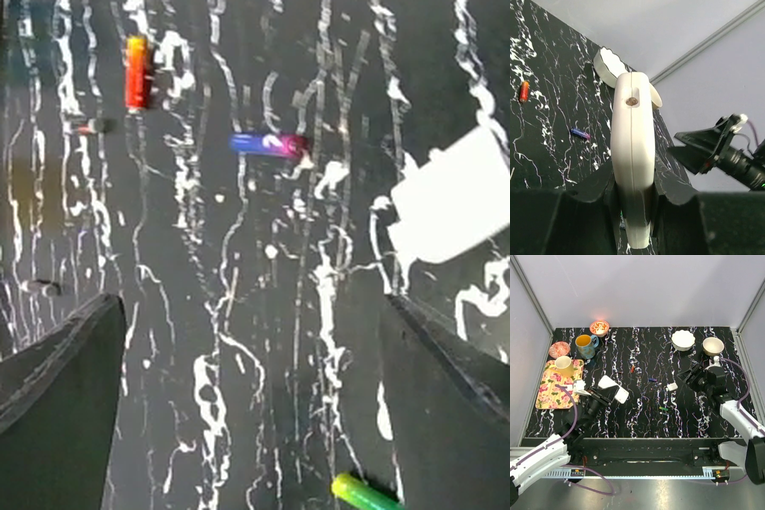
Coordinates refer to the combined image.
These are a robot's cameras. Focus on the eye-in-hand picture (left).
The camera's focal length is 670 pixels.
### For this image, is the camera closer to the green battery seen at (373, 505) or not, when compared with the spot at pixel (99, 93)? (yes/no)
Yes

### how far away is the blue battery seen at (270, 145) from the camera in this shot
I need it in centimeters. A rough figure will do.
Its depth is about 32 cm.

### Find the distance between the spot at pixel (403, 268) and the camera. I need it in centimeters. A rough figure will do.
The camera is 28 cm from the spot at pixel (403, 268).

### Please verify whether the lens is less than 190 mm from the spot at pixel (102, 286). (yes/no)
No

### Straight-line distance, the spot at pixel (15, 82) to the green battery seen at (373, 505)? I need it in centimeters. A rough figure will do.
45 cm or so.

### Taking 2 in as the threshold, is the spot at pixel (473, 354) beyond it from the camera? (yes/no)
Yes

